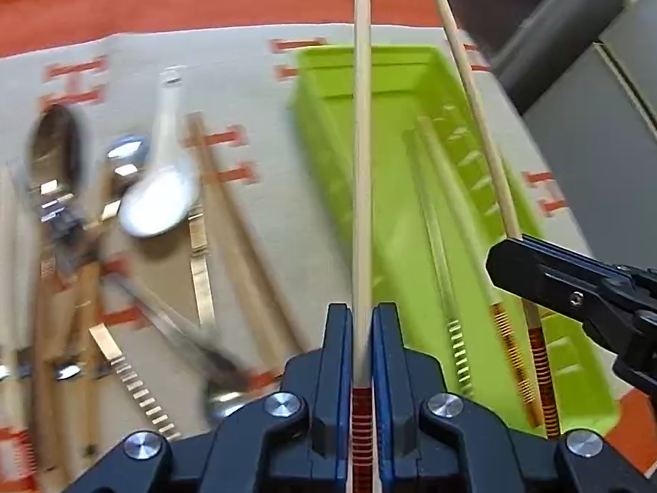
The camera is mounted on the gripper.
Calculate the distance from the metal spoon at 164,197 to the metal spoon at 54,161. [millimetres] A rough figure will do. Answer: 71 millimetres
